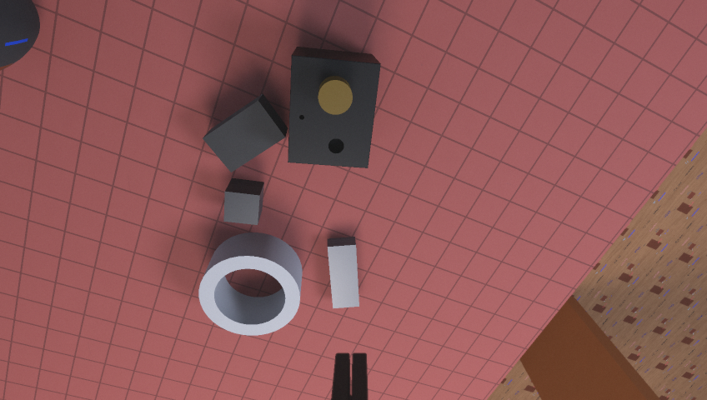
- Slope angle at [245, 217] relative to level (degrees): 0
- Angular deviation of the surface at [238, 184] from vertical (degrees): 0
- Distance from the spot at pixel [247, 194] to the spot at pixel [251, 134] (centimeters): 6.1
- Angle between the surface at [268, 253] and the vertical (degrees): 0
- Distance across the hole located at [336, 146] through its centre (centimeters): 1.4
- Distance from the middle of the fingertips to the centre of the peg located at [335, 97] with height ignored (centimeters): 4.0
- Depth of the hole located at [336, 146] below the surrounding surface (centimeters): 1.7
